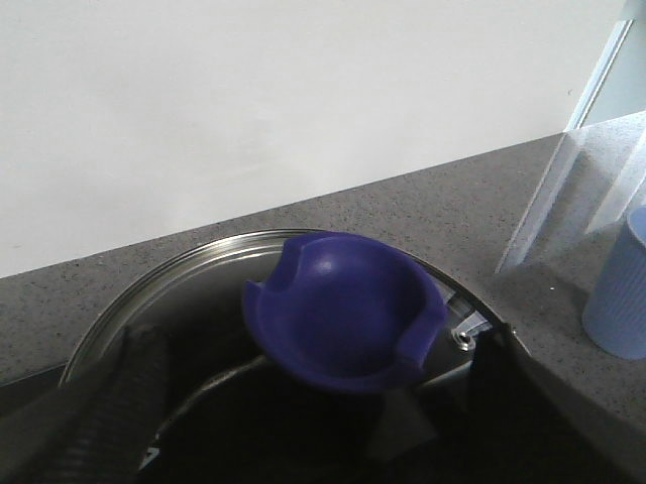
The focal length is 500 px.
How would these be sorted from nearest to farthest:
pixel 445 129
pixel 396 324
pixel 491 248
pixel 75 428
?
1. pixel 75 428
2. pixel 396 324
3. pixel 491 248
4. pixel 445 129

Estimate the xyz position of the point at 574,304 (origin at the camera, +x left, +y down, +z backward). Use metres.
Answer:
(-0.223, 0.073, -0.446)

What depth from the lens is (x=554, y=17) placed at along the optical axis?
545 mm

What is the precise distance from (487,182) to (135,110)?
388 millimetres

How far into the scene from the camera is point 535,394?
8.6 centimetres

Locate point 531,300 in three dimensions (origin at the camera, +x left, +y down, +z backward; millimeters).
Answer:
(-183, 70, -442)

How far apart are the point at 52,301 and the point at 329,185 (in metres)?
0.27

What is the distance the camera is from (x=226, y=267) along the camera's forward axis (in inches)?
8.72

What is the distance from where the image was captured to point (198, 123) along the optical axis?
0.39m

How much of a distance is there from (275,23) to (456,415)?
0.31 meters

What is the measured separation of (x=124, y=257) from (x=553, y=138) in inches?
22.01

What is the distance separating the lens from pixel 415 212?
1.677ft

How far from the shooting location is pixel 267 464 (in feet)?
0.65

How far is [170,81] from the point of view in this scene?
0.35 metres

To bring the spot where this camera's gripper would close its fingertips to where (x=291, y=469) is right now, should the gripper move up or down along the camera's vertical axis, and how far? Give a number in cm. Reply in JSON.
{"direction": "down", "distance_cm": 6.2}

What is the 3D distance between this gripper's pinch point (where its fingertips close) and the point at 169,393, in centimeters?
3.4

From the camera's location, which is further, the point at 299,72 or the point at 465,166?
the point at 465,166

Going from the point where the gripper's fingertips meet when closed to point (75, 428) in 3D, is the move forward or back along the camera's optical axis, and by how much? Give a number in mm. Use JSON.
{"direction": "back", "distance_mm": 47}

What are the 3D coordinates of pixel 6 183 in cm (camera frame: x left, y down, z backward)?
(21.3, -2.6, -33.8)

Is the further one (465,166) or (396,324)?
(465,166)

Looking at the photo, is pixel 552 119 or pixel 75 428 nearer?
pixel 75 428

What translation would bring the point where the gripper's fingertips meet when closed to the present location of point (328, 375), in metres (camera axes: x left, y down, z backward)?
(-0.002, 0.009, -0.020)

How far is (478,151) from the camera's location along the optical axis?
2.073 feet

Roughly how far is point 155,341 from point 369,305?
0.08 meters

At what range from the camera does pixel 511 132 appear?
646mm

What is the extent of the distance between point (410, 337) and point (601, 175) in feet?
1.89

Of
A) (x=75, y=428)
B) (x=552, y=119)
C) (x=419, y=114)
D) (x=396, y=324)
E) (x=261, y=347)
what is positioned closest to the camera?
(x=75, y=428)
